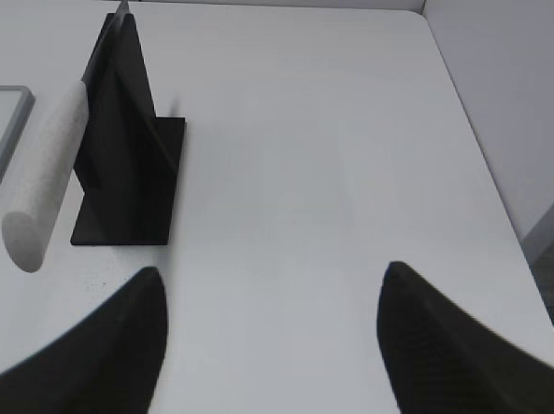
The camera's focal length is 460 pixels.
Q1. Is the speckled white knife handle at 28,224 left or right of the robot hand?
A1. Left

Q2. The speckled white knife handle at 28,224 — how far ahead of the fingertips along the approach axis?
A2. 10.7 cm

